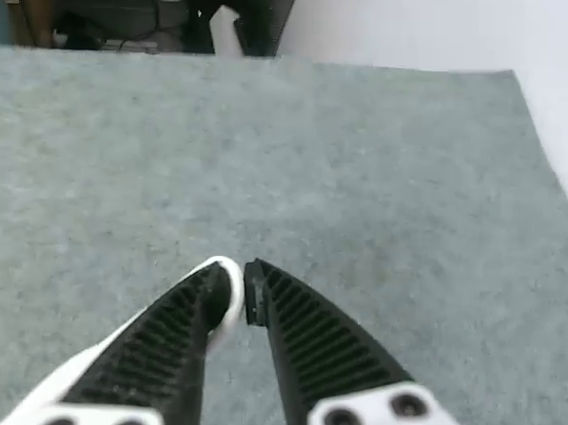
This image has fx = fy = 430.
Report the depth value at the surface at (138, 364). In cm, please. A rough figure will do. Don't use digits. Nine centimetres
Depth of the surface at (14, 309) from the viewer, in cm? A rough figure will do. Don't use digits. Twenty-five centimetres
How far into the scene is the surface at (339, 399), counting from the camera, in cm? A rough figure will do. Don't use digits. Eight centimetres
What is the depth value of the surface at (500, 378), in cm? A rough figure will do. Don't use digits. Thirty-two centimetres
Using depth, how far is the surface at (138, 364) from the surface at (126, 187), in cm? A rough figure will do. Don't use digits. Twenty-three centimetres
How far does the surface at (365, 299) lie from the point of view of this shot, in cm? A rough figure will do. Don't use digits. Thirty-one centimetres
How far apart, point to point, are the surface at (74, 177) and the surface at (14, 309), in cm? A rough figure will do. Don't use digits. Nine centimetres
